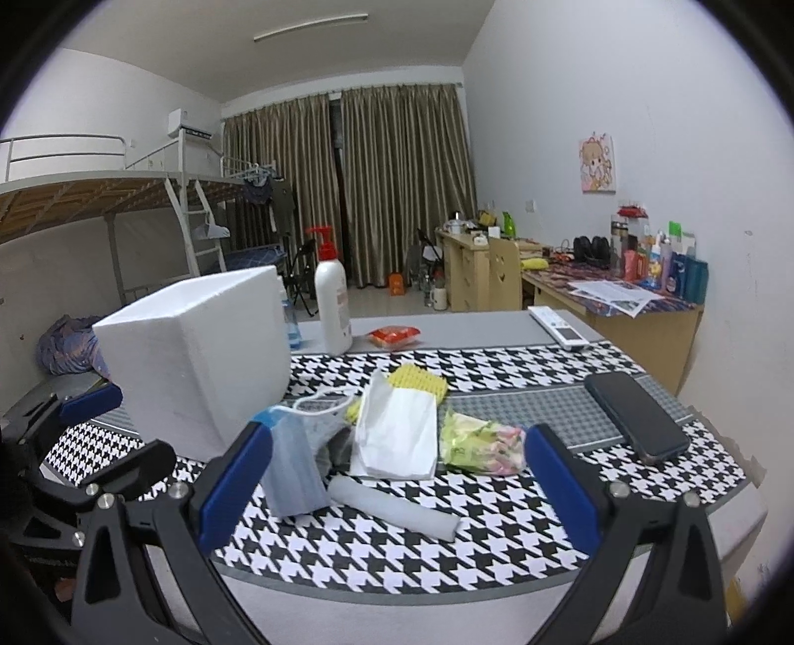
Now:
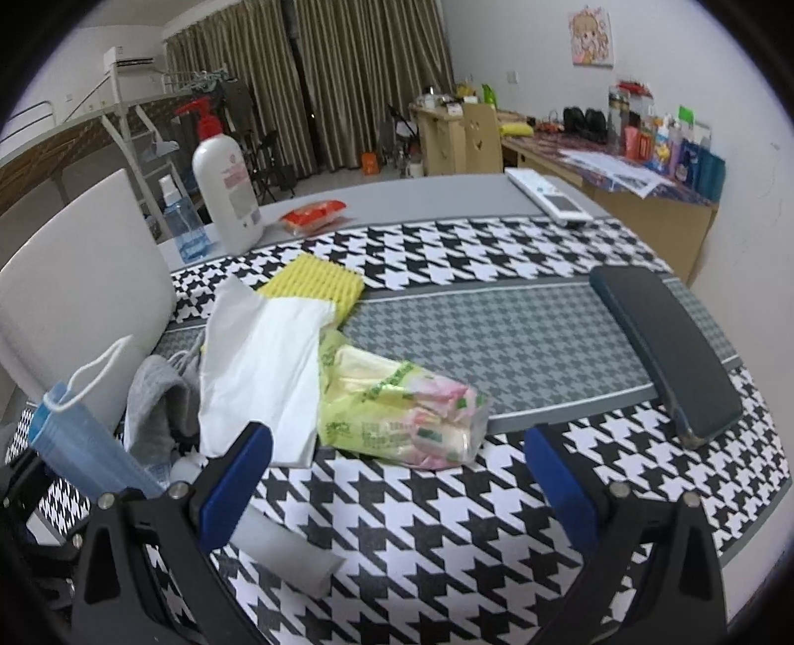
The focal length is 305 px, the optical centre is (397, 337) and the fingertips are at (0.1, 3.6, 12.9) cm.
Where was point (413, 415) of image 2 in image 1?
[495, 445]
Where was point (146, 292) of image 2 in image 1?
[283, 366]
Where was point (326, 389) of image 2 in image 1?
[447, 434]
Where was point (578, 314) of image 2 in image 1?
[576, 404]
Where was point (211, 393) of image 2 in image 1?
[367, 435]
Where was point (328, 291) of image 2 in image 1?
[428, 388]
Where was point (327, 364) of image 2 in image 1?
[449, 421]
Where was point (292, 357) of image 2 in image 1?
[416, 421]
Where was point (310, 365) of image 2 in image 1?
[427, 426]
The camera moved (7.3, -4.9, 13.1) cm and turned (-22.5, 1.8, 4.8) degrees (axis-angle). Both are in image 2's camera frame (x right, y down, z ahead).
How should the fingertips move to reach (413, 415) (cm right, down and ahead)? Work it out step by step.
Same point in image 1: (495, 445)
Lens distortion: too large to triangulate
Estimated depth ≈ 12.6 cm
Right of the camera = (x - centre x) · depth / focal length = (413 - 397) · 12.6 / 305 = 0.7 cm
Down from the camera = (y - centre y) · depth / focal length = (415 - 337) · 12.6 / 305 = 3.2 cm
Offset = (right, down, depth) - fingertips = (0.7, 3.2, 12.6) - (0.1, 3.6, 12.9) = (0.6, -0.4, -0.3) cm
Between the fingers? yes
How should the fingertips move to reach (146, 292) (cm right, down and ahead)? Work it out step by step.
Same point in image 1: (283, 366)
Lens distortion: too large to triangulate
Estimated depth ≈ 19.5 cm
Right of the camera ≈ -21.9 cm
Down from the camera ≈ -4.0 cm
Offset = (right, down, depth) - fingertips = (-21.9, -4.0, 19.5) - (0.1, 3.6, 12.9) = (-22.0, -7.6, 6.6) cm
Between the fingers? no
